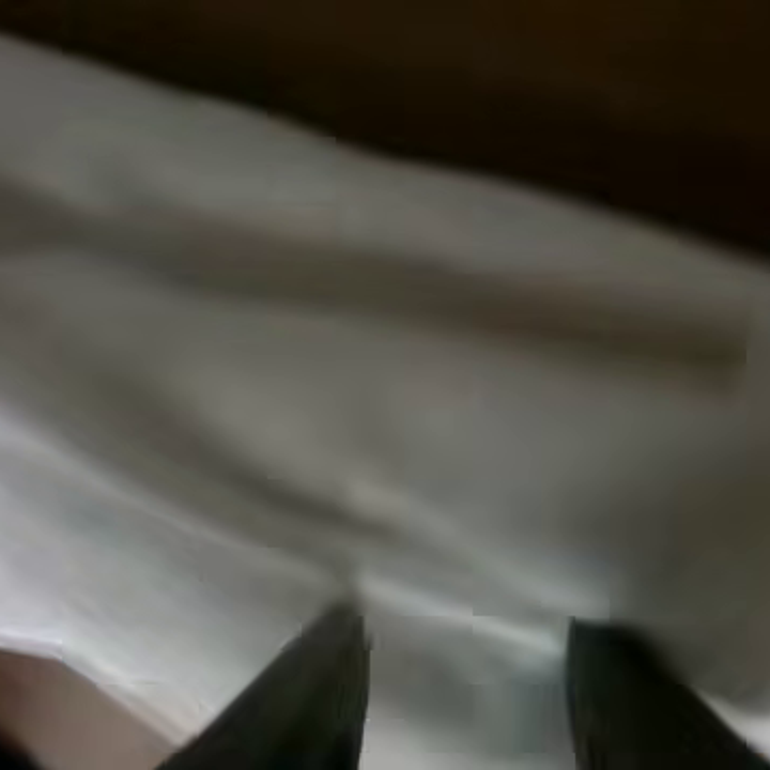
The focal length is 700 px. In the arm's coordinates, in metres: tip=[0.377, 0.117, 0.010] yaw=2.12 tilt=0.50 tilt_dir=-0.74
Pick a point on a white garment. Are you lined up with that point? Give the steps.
White garment: at (232, 373)
Spot straight below the gripper: (515, 558)
Offset right in the image: about -0.053 m
Offset up in the image: about 0.018 m
Image right, in the arm's axes = (cos(yaw), sin(yaw)) = (cos(2.12), sin(2.12)) = (-0.522, 0.853)
Image up, in the arm's axes = (-sin(yaw), cos(yaw)) = (-0.853, -0.522)
Move = offset right * image right + offset up * image up = -0.053 * (-0.522, 0.853) + 0.018 * (-0.853, -0.522) = (0.012, -0.055) m
New position = tip + move = (0.377, 0.117) + (0.012, -0.055) = (0.389, 0.062) m
Distance to move = sqrt(0.012^2 + (-0.055)^2) = 0.056 m
Lined up (within 0.02 m)? 0.056 >= 0.02, so no
